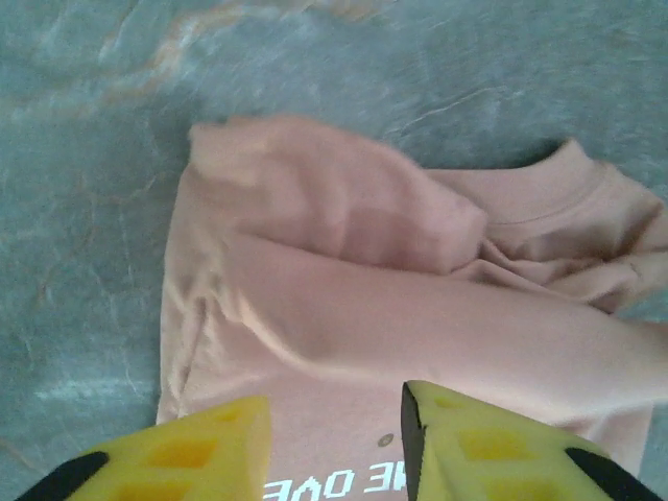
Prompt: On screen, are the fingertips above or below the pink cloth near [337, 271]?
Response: below

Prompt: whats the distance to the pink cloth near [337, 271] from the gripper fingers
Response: approximately 0.044m

